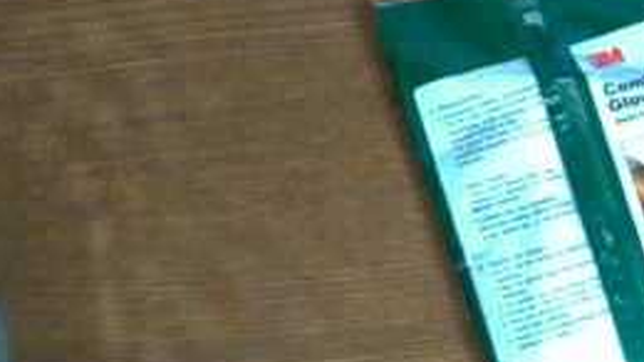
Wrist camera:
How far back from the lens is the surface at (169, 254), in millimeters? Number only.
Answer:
368
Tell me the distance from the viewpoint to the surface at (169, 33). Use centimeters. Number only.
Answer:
38.2
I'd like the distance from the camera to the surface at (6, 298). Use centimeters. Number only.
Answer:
37.7
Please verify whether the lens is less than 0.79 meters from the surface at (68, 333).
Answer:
yes
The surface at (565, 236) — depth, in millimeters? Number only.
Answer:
328
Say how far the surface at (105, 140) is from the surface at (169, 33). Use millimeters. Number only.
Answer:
58
